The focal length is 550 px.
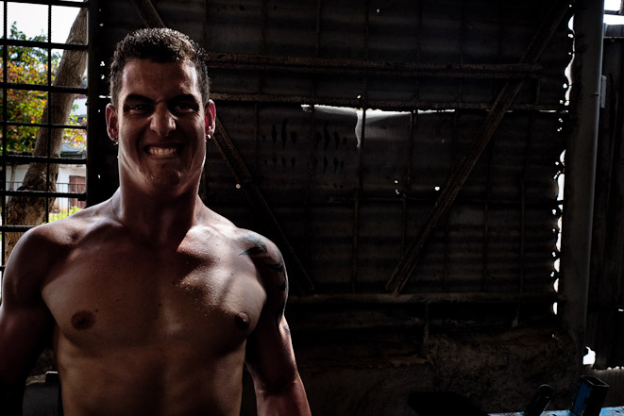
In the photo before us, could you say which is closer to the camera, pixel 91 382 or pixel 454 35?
pixel 91 382

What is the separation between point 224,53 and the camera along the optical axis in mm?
2895

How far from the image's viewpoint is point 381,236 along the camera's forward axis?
3247 mm

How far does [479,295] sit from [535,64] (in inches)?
55.0

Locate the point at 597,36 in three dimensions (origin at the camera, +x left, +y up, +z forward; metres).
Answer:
(-1.68, 1.02, 3.37)

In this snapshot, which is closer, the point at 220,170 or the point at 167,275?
the point at 167,275

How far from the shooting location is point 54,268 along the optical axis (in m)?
1.83

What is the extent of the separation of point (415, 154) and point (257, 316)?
1.65 metres

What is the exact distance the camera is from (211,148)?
2957 millimetres

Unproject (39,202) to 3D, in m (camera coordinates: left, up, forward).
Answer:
(2.34, 0.05, 4.54)

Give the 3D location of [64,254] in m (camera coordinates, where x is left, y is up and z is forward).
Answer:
(0.86, -0.16, 1.86)

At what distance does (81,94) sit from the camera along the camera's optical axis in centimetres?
305

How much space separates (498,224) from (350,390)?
1.33 meters

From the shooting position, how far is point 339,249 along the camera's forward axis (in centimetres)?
320

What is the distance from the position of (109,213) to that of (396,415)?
215cm

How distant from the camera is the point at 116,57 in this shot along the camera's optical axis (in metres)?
1.91

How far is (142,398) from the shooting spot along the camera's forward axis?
176cm

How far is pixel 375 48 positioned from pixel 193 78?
60.8 inches

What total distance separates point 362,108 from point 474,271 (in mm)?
1207

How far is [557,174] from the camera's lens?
3480 millimetres
